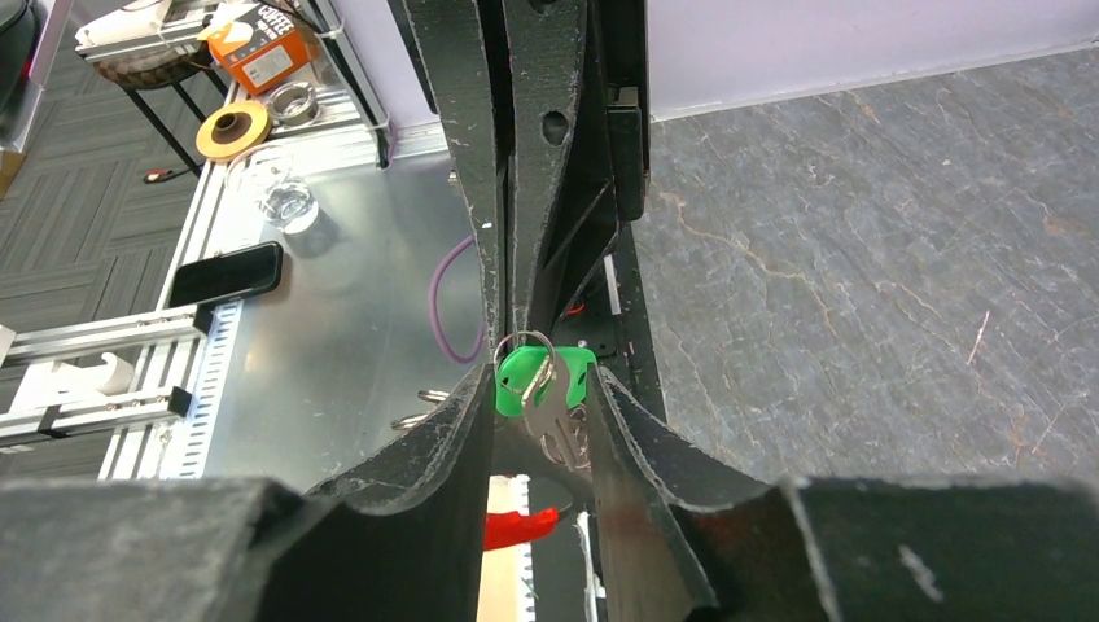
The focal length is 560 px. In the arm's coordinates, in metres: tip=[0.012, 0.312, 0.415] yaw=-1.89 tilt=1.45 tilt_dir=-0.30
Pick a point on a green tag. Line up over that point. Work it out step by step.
Green tag: pixel (520, 366)
Spot straight below the gripper: (555, 418)
Offset right in the picture: about -0.008 m
Offset up in the picture: about 0.010 m
Picture right, in the arm's axes = (cos(yaw), sin(yaw)) = (cos(-1.89), sin(-1.89)) = (-0.314, -0.949)
Picture up, in the arm's axes = (-sin(yaw), cos(yaw)) = (0.949, -0.314)
Move = offset right * picture right + offset up * picture up = -0.008 * (-0.314, -0.949) + 0.010 * (0.949, -0.314) = (0.012, 0.004) m
Goal = tip + move = (0.012, 0.312) + (0.012, 0.004) = (0.024, 0.316) m
Length of the move = sqrt(0.012^2 + 0.004^2) = 0.013 m
Lined up already (within 0.02 m)? 0.013 < 0.02, so yes
